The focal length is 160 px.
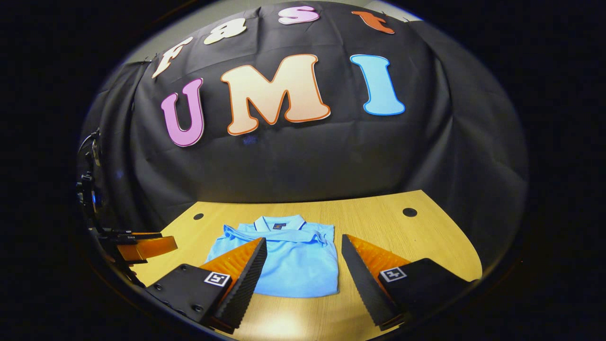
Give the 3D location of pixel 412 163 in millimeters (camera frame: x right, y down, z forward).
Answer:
(458, -55, 519)

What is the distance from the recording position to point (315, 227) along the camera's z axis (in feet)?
1.470

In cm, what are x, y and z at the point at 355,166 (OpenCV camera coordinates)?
(19.1, -3.6, 53.0)

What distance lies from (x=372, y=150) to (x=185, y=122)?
743mm

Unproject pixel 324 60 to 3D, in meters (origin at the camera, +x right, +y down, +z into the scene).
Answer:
(0.075, -0.461, 0.387)

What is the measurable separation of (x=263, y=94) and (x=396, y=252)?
26.34 inches

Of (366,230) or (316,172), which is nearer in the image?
(366,230)

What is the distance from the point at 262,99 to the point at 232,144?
8.50 inches

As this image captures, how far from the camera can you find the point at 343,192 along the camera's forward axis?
578 mm

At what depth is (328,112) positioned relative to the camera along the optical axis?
1.517 ft

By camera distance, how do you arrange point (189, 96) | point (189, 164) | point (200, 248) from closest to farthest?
1. point (200, 248)
2. point (189, 96)
3. point (189, 164)

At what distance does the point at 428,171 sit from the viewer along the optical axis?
0.534 m

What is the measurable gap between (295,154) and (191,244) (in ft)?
1.739

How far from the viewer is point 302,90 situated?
0.435m

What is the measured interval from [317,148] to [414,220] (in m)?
0.432

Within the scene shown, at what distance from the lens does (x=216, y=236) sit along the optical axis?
419 millimetres

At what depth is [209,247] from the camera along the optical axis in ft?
1.180

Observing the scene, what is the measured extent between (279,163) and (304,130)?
15.7cm

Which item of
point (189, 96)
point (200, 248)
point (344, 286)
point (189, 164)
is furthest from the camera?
point (189, 164)

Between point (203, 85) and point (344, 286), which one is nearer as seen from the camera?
point (344, 286)

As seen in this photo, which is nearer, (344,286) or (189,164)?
(344,286)

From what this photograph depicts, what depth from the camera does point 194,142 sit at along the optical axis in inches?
19.04

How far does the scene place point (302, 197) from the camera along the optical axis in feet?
1.966
